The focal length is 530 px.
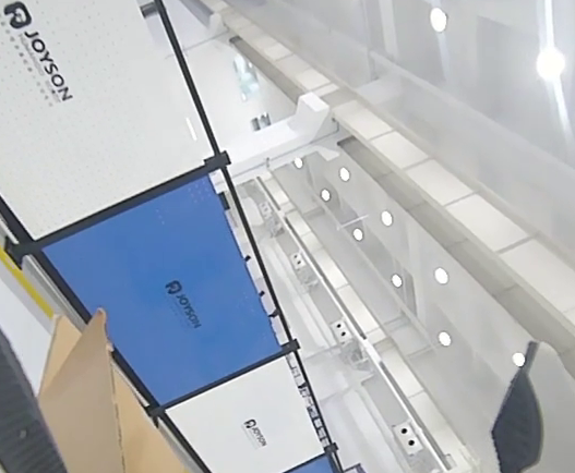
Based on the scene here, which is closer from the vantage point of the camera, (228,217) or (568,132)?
(228,217)

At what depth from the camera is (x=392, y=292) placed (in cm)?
1186.0

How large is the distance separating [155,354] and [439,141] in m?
9.411

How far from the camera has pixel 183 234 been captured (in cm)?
281.7

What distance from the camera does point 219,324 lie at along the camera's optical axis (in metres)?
3.202

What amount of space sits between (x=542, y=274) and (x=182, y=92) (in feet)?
26.653

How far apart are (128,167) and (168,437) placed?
2044 mm

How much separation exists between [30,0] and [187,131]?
2.659 feet

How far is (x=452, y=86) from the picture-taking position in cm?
1084.0

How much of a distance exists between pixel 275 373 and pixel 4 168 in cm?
213.2

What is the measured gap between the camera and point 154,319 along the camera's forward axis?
3033 mm

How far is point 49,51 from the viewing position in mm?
2194

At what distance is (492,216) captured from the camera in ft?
32.755

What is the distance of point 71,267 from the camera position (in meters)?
2.692

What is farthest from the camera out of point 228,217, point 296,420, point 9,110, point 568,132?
point 568,132

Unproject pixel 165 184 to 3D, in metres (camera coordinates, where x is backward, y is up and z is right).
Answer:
(-2.639, 0.257, -0.605)

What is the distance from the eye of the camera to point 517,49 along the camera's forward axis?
9391 millimetres

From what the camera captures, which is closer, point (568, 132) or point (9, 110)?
point (9, 110)

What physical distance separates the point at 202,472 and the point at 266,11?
1327.6 cm

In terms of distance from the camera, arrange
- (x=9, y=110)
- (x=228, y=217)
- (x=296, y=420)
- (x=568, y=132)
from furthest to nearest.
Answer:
(x=568, y=132)
(x=296, y=420)
(x=228, y=217)
(x=9, y=110)

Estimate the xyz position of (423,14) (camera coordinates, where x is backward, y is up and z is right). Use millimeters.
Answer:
(-11198, 4376, 2690)

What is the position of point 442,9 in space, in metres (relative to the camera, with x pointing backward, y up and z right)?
(-10.382, 4.154, 2.831)

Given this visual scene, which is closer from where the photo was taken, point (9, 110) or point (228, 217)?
point (9, 110)
